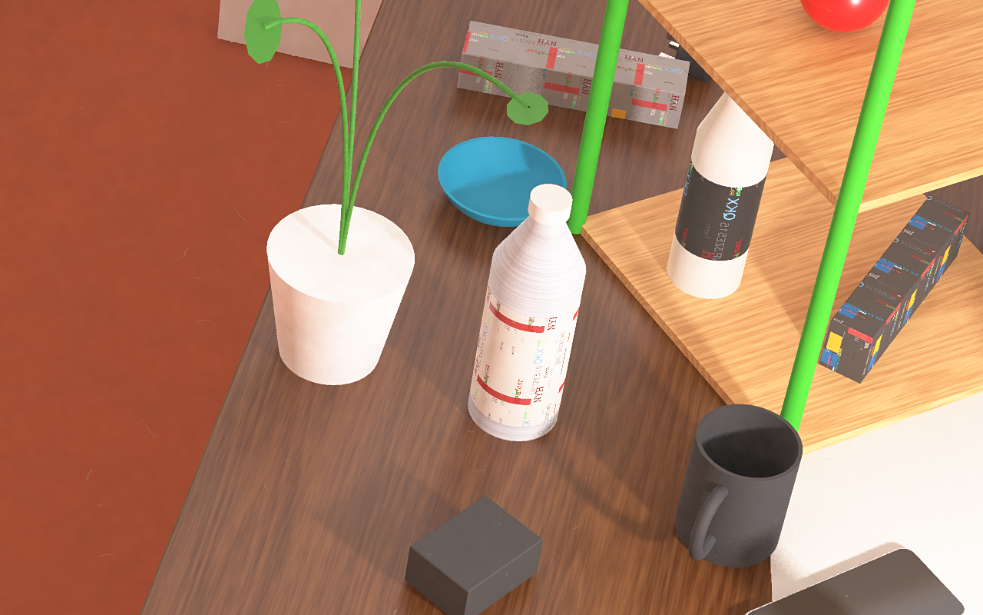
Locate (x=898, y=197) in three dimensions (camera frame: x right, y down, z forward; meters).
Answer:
(0.285, -0.077, 2.087)

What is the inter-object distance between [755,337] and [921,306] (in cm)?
14.9

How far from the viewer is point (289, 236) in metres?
2.204

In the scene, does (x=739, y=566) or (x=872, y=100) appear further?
(x=739, y=566)

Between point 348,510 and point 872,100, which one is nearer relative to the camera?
point 872,100

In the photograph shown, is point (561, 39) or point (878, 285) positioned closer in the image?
point (878, 285)

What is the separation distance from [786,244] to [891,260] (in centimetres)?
10.7

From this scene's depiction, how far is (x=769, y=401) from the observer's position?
2268mm

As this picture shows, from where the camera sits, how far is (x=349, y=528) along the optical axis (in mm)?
2128

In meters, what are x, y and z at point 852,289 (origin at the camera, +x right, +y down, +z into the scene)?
(0.289, -0.014, 2.378)

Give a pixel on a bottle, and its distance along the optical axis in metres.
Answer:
(528,322), 2.136 metres

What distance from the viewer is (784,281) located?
237.5 centimetres

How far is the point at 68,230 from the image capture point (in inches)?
132.66

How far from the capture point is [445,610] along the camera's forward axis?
2.078 metres

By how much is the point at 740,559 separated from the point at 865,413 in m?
0.197

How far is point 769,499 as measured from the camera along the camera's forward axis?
82.82 inches

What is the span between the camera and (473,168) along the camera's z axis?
2431 mm

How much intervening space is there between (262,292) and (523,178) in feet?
3.105
